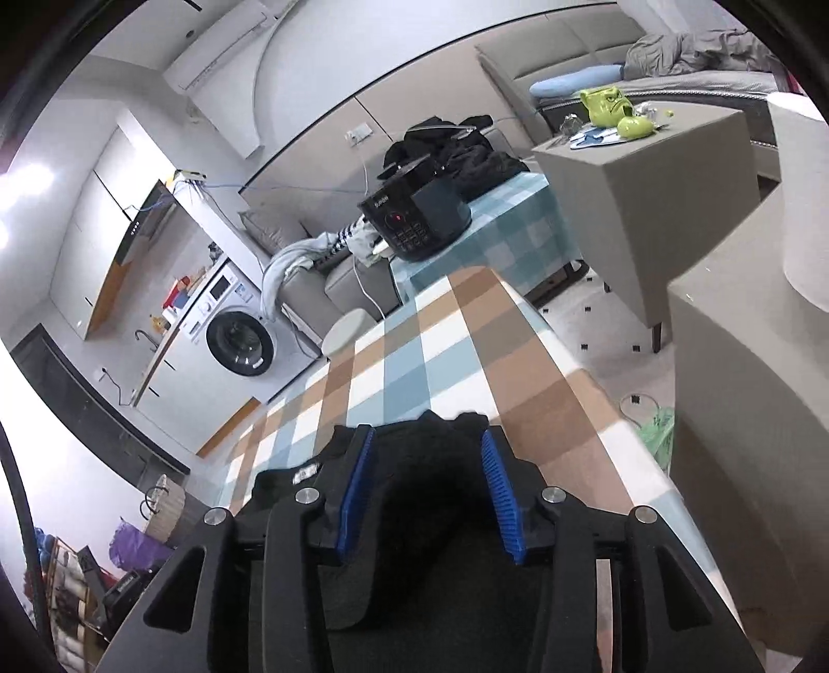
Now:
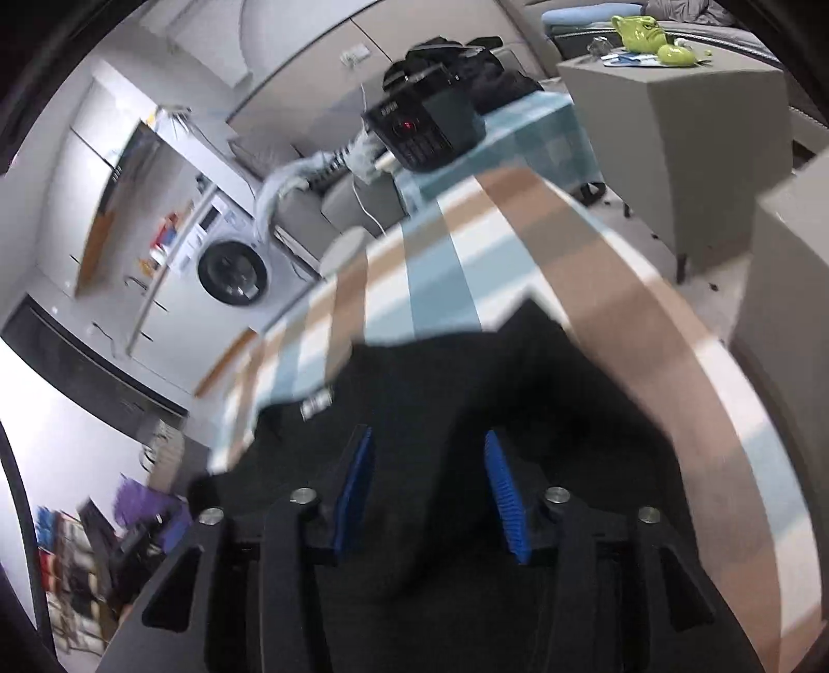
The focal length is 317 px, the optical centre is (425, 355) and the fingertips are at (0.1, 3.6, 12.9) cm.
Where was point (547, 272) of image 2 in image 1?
[488, 371]
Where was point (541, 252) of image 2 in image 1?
[486, 353]
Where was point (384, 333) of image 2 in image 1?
[361, 420]
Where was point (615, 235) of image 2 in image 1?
[551, 334]
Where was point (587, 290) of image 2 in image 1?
[518, 387]
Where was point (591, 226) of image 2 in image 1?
[531, 327]
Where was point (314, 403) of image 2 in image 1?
[303, 471]
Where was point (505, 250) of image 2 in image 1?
[461, 351]
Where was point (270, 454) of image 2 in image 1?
[266, 503]
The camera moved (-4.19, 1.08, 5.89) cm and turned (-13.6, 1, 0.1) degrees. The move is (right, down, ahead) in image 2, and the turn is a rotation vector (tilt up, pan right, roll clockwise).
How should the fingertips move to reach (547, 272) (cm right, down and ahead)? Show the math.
Match in image 1: (488, 371)
Lens distortion: too large to triangulate
Depth by eye ≈ 23.1 cm
Right of the camera ≈ 9.6 cm
Down from the camera ≈ -6.6 cm
Offset = (right, down, depth) − fingertips = (9.6, -6.6, 23.1) − (0.1, 3.6, 12.9) = (9.5, -10.2, 10.2) cm
Between the fingers? no
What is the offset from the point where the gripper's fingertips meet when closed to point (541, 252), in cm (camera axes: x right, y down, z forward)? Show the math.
Match in image 1: (486, 353)
Lens distortion: too large to triangulate
Depth by eye ≈ 24.6 cm
Right of the camera ≈ 9.8 cm
Down from the camera ≈ -8.7 cm
Offset = (right, down, depth) − fingertips = (9.8, -8.7, 24.6) − (0.1, 3.6, 12.9) = (9.7, -12.3, 11.7) cm
Between the fingers? no
